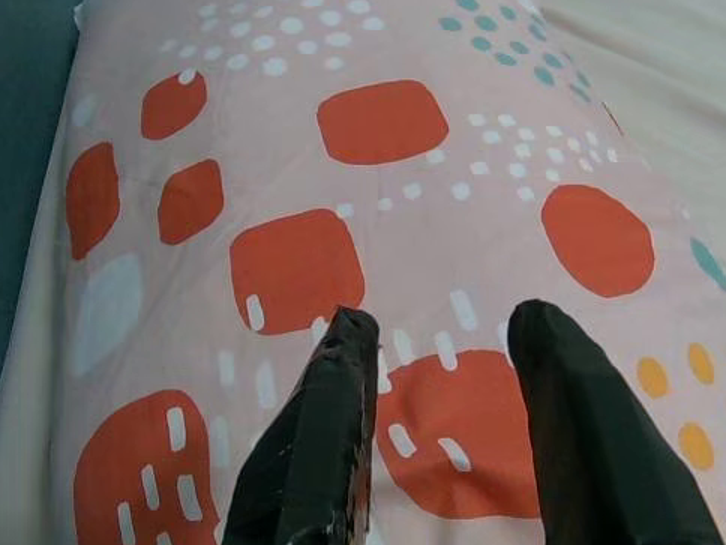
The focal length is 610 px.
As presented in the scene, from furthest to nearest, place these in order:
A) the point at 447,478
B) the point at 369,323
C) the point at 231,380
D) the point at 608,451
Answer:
the point at 231,380 > the point at 447,478 > the point at 369,323 > the point at 608,451

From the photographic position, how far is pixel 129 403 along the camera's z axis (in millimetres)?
193

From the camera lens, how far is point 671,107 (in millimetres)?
347

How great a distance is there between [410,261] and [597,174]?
8.0cm

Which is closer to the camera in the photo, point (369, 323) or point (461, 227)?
point (369, 323)

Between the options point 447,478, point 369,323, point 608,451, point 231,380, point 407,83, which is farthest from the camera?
point 407,83

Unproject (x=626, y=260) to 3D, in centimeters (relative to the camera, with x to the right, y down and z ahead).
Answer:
(8.6, -0.4, 19.5)

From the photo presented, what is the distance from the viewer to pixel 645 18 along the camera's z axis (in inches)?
15.59

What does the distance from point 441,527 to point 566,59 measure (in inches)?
7.82

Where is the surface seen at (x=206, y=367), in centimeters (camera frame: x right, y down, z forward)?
(-4.6, 2.8, 18.4)

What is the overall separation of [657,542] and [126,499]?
163 millimetres

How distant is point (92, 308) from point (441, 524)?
143 millimetres

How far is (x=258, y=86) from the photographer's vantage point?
22.5 centimetres

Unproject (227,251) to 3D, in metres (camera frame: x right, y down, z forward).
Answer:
(-0.043, -0.006, 0.197)

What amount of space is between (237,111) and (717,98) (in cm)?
29.0

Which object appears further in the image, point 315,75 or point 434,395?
point 315,75

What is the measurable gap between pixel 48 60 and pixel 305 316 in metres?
0.274

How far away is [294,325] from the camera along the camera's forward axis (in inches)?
7.17

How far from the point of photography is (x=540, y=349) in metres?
0.089

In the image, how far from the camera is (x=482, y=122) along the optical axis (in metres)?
0.213

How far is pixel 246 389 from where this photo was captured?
17.7 cm

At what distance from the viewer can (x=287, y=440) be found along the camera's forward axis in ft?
0.232

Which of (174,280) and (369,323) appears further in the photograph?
(174,280)
